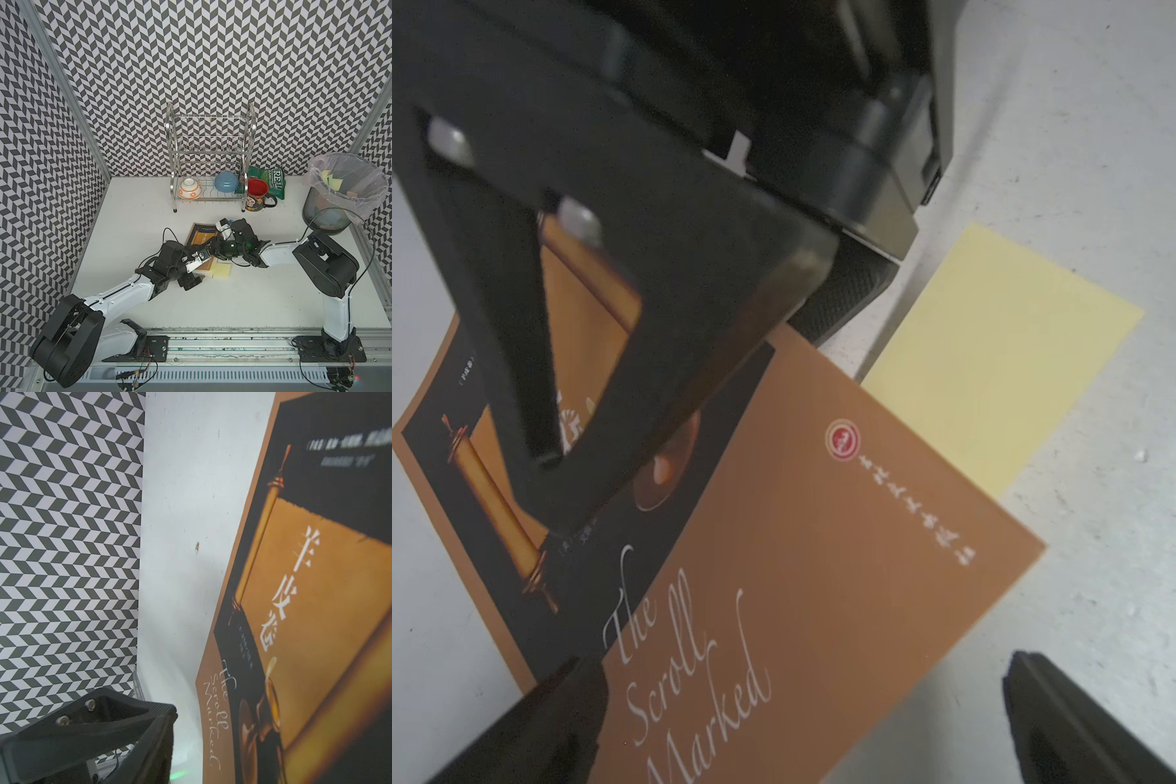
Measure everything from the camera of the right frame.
**depth of the spot at x=620, y=367
Answer in a sentence.**
From the lens, the spot at x=620, y=367 is about 2.5 inches away.

**Is the book at x=785, y=544 more in the foreground than the spot at x=514, y=670? Return a boolean.**
true

**The book at x=785, y=544 and the spot at x=764, y=621: distance? Answer in a sentence.**
Taking depth into account, the book at x=785, y=544 and the spot at x=764, y=621 are 0.8 inches apart.

